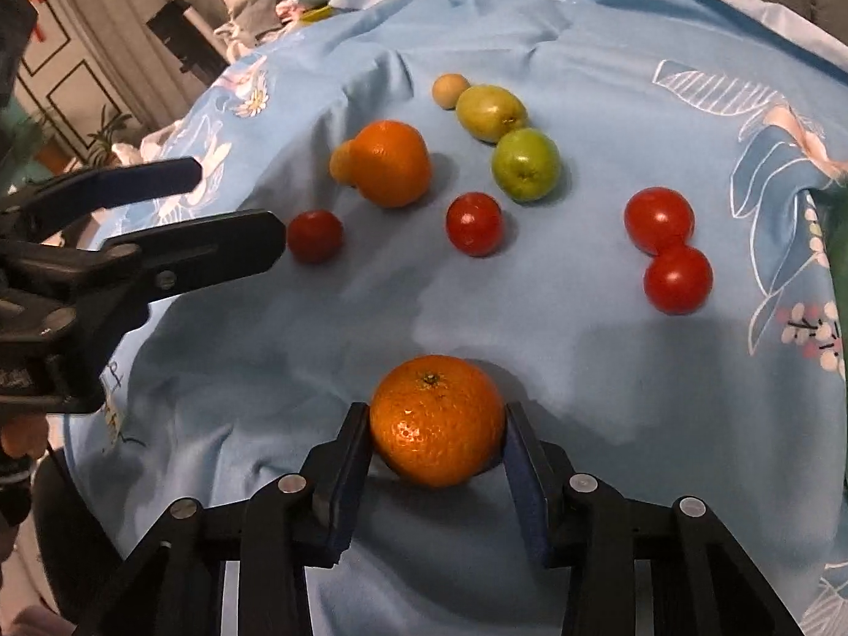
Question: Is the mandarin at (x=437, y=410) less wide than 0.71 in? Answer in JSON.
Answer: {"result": false}

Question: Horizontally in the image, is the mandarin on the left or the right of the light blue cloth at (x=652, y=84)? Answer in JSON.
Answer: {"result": "left"}

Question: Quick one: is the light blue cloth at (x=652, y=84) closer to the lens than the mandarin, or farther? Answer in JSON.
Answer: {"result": "farther"}

